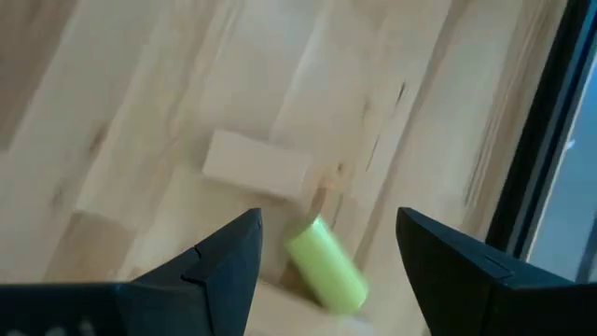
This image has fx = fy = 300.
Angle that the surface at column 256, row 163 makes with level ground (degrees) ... 2
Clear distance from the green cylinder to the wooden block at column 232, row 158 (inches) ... 0.6
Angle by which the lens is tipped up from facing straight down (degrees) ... 10
